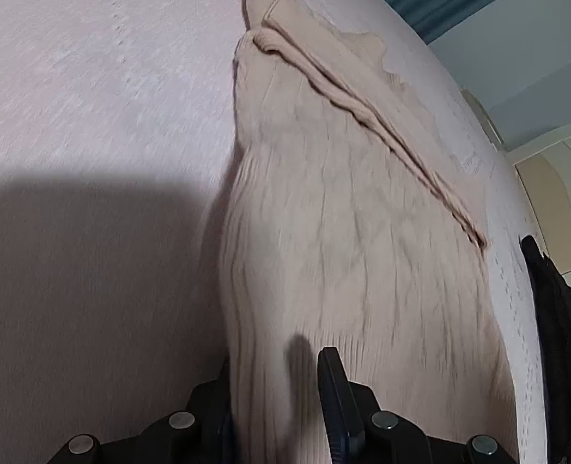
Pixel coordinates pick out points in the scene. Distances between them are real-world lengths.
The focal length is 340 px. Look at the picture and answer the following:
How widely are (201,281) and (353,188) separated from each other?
0.12 metres

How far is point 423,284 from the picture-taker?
0.728 feet

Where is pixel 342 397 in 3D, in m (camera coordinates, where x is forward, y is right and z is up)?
(0.086, 0.016, -0.047)

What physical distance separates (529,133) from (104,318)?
97.45 inches

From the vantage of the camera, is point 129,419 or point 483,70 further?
point 483,70

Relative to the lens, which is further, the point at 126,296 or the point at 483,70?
the point at 483,70

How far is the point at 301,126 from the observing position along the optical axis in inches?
7.93

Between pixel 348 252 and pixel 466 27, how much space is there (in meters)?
2.36

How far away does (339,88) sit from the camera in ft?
0.81

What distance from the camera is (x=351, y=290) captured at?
0.17 meters

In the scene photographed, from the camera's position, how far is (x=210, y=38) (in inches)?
7.71

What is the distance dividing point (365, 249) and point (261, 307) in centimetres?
8.9

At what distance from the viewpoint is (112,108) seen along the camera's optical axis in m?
0.13

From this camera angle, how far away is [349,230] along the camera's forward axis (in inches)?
7.29

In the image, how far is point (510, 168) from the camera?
1501 mm

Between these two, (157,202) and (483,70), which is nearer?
(157,202)

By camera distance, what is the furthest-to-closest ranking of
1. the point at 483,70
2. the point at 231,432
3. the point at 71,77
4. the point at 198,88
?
the point at 483,70
the point at 198,88
the point at 71,77
the point at 231,432

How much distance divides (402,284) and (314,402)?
11.1 cm

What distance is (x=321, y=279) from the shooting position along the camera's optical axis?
0.15 m

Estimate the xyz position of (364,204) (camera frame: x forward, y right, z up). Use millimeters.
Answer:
(208, 50, 18)

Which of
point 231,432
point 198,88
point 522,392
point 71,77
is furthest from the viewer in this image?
point 522,392

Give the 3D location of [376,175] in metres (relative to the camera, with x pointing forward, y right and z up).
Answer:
(0.238, 0.067, 0.042)

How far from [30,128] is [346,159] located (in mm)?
183
